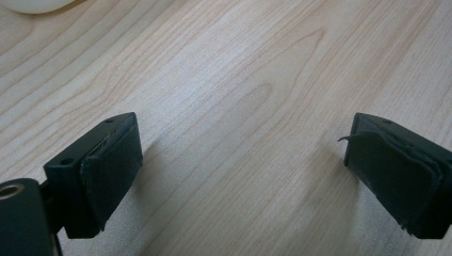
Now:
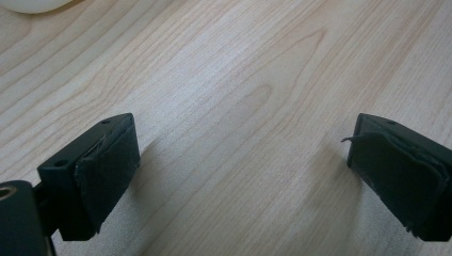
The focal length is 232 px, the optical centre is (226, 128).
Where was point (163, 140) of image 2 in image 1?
[165, 138]
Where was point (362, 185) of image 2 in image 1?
[360, 183]
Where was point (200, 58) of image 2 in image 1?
[201, 57]
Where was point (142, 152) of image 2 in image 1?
[144, 150]
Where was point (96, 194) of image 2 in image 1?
[99, 191]
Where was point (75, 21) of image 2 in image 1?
[76, 21]
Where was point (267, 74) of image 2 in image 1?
[267, 73]
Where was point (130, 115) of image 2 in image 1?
[133, 114]
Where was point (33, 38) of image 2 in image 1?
[35, 38]
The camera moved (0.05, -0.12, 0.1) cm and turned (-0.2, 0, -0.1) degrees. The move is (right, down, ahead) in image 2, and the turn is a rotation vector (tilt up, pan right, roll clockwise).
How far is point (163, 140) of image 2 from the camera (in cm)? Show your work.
Same point in image 1: (165, 138)
Lens distortion: small
With the camera's turn undone = (165, 138) rotated by (0.2, 0, 0.1) degrees = (165, 137)
Disparity in y = 137 − 140 = -3 px, too small to triangulate
Estimated depth ≈ 10.2 cm
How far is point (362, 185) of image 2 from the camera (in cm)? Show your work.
Same point in image 1: (360, 183)
Lens distortion: small
With the camera's turn undone = (360, 183) rotated by (0.2, 0, 0.1) degrees = (360, 182)
Disparity in y = 182 − 185 = -3 px, too small to triangulate
Estimated depth ≈ 9.4 cm
